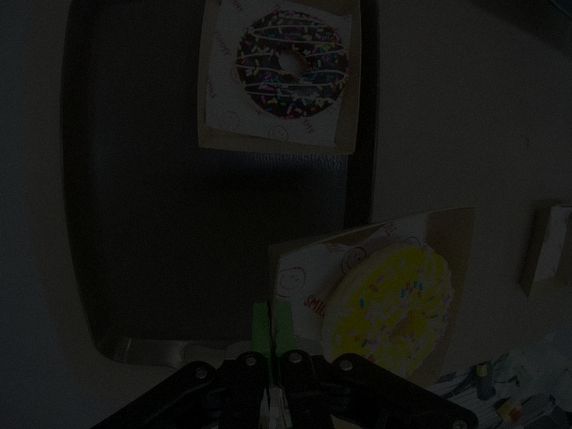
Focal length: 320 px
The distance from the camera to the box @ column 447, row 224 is 7.2 inches.
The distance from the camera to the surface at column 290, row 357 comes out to 3.9 inches.
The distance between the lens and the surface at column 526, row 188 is 14.4 inches.
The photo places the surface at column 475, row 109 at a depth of 12.7 inches.
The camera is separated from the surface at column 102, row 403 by 13.5 inches.
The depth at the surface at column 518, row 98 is 13.0 inches.
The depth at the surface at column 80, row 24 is 8.8 inches.
